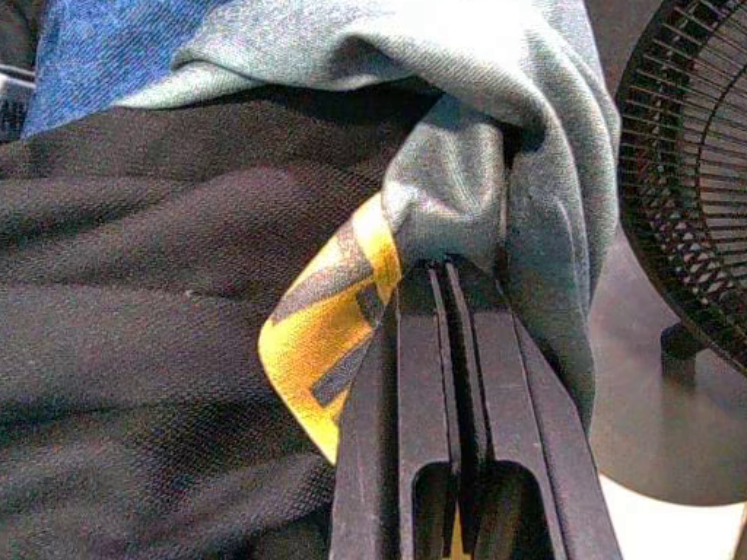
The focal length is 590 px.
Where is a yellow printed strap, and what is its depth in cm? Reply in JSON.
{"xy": [314, 340], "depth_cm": 10.2}
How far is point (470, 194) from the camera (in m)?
0.105
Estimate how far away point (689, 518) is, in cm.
61.7
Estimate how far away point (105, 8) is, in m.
0.149
